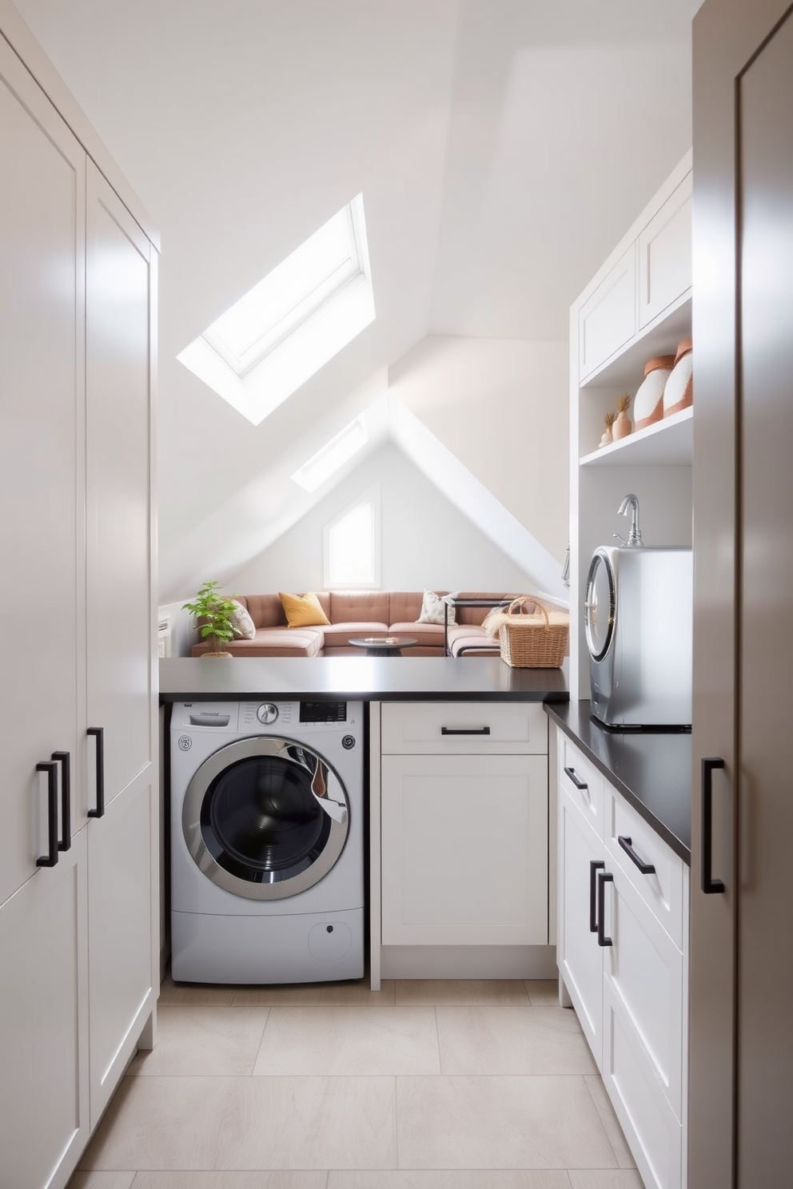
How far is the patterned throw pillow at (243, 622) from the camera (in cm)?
636.7
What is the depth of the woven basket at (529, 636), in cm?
264.3
